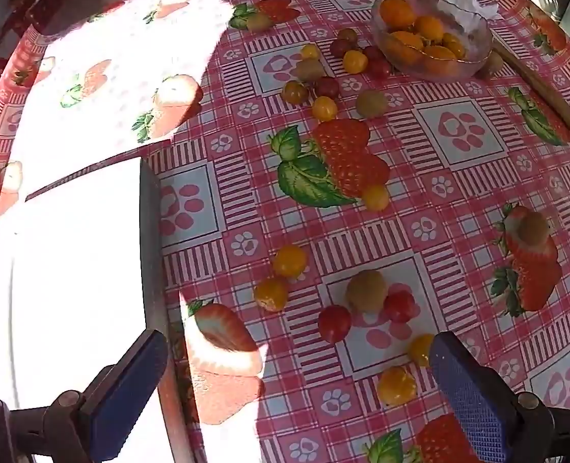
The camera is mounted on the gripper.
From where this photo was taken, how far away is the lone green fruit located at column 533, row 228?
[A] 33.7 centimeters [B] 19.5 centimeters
[B]

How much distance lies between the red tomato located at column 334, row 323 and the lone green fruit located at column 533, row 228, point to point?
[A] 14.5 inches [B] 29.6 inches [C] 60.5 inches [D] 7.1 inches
[D]

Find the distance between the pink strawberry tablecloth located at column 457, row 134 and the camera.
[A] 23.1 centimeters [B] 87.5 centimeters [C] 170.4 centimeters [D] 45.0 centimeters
[A]

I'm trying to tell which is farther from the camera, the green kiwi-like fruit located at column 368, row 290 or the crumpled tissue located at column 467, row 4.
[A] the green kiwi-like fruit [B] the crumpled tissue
[B]

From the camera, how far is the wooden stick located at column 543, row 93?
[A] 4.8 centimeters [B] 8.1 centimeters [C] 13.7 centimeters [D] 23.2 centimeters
[D]

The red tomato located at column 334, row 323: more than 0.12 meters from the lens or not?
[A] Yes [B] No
[A]

